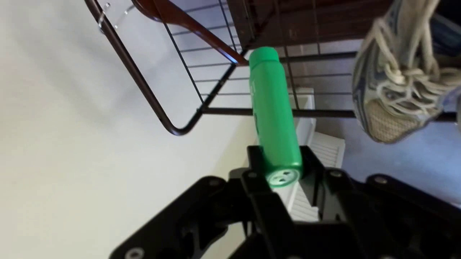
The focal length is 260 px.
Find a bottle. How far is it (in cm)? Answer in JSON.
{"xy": [274, 108], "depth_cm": 16.0}
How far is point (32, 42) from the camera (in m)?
0.541
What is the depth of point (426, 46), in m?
0.208
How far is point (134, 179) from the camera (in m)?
0.815
